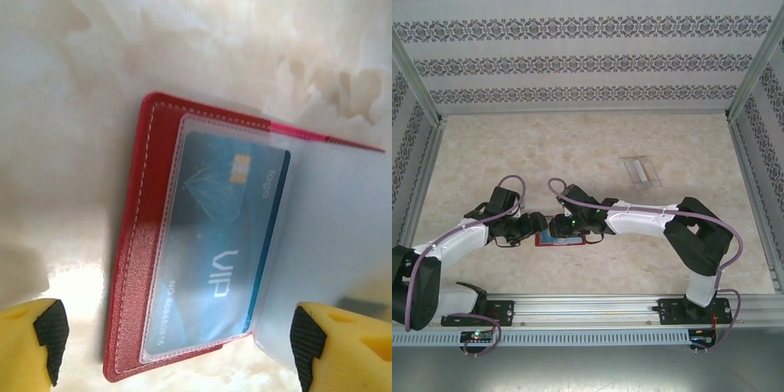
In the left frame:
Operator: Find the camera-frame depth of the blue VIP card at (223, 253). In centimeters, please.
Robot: 13.0 cm
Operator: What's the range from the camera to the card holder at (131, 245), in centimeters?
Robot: 10.7 cm
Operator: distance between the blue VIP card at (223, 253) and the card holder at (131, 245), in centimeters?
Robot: 4.0 cm
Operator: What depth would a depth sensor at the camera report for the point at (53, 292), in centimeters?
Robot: 10.2 cm
